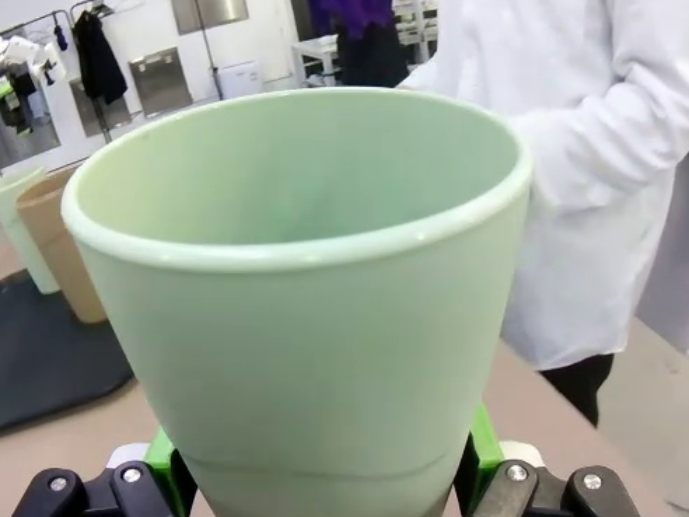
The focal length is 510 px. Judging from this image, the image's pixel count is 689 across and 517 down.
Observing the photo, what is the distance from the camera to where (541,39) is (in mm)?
515

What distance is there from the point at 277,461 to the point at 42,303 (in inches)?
24.41

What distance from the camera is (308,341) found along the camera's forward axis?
62 millimetres

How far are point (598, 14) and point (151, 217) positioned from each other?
54.9 cm

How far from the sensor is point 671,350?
1434 mm

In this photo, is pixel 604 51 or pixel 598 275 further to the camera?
pixel 598 275

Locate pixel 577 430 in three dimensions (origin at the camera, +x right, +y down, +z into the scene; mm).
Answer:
(160, 117, 310)

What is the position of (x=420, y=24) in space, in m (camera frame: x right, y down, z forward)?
(0.480, -1.432, 2.878)

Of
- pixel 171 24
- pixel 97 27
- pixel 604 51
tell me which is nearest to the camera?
pixel 604 51

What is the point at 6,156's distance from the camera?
358.4 centimetres

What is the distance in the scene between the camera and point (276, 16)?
13.412 feet

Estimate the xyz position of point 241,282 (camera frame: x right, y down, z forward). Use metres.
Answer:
(-0.011, 0.003, 0.056)

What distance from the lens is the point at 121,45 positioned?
3598 millimetres

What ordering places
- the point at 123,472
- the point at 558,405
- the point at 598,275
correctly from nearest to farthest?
the point at 123,472 → the point at 558,405 → the point at 598,275

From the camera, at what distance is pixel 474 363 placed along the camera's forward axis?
0.080 meters

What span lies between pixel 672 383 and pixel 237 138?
1656mm

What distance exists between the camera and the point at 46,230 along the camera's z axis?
0.443 meters

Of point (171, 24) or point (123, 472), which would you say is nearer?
point (123, 472)

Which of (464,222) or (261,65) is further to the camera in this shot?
(261,65)

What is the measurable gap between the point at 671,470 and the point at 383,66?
6.428ft

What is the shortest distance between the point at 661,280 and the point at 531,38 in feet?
5.554

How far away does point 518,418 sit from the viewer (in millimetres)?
330

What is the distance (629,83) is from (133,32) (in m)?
4.065
